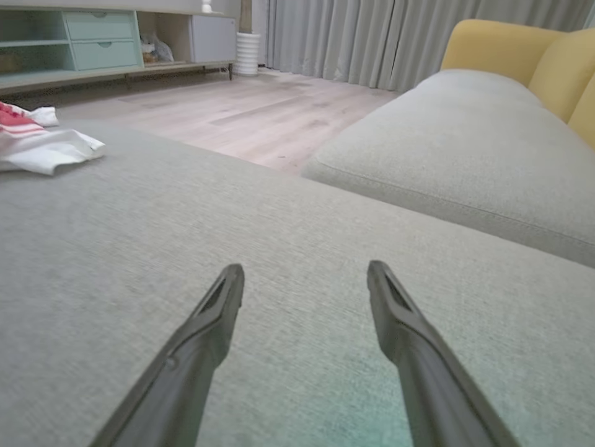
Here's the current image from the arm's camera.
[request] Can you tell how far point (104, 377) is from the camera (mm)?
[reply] 120
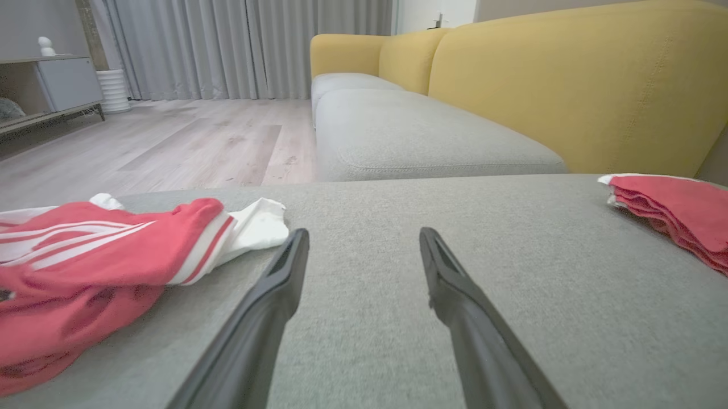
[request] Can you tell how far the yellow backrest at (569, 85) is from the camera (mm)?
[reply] 676
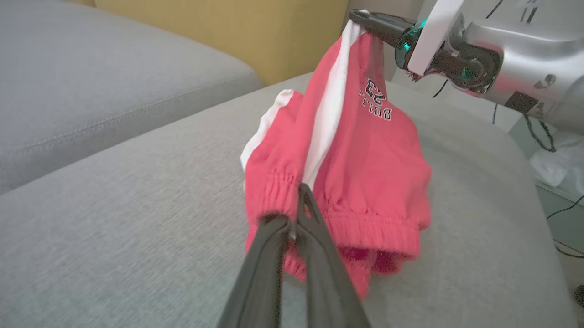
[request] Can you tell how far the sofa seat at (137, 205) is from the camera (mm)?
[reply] 180
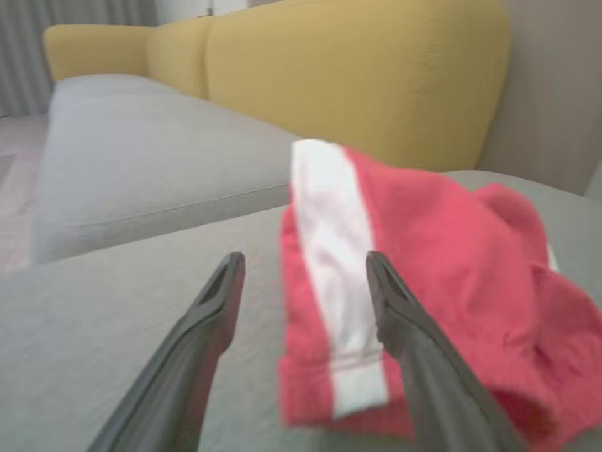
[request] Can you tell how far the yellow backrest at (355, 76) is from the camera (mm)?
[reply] 653
